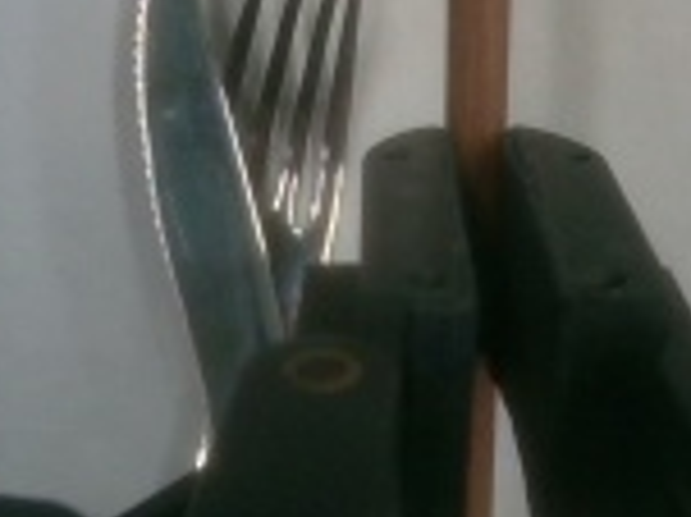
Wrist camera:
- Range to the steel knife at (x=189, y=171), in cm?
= 14.9
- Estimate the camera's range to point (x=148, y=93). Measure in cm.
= 14.6
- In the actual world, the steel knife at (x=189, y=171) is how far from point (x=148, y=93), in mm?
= 13
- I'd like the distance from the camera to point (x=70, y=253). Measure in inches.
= 6.2
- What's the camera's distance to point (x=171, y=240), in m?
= 0.149
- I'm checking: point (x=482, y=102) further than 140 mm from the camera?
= no
